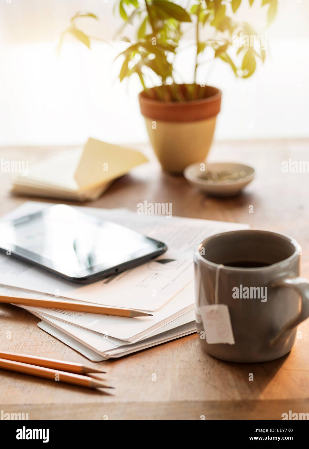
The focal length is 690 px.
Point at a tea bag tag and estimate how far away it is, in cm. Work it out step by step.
Location: (217, 319)
Edges: (218, 265), (219, 342)
Size in the image = sqrt((219 - 218)^2 + (342 - 265)^2) = 77 px
Physical size: about 6.7 cm
Distance from the camera = focal length * physical size / size in the image = 690 * 6.7 / 77 = 60.0 cm
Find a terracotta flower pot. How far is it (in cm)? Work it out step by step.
Location: (181, 128)
Edges: (156, 155), (219, 90)
Size in the image = sqrt((219 - 156)^2 + (155 - 90)^2) = 91 px
Physical size: about 12.5 cm
Distance from the camera = focal length * physical size / size in the image = 690 * 12.5 / 91 = 94.8 cm
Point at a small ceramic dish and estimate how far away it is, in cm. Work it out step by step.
Location: (219, 177)
Edges: (184, 176), (253, 178)
Size in the image = sqrt((253 - 184)^2 + (178 - 176)^2) = 69 px
Physical size: about 9.2 cm
Distance from the camera = focal length * physical size / size in the image = 690 * 9.2 / 69 = 92.0 cm
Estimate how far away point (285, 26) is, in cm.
121.2
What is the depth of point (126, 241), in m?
0.75
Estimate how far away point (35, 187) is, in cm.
93.5
